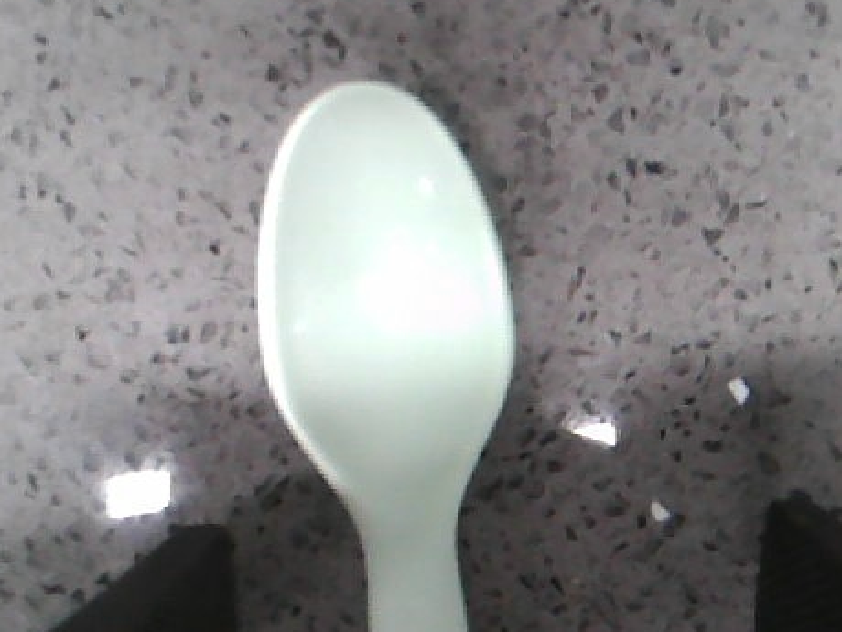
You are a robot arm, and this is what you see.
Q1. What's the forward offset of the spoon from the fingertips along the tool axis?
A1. 0.7 cm.

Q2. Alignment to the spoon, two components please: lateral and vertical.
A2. Left by 1.4 cm and up by 3.5 cm.

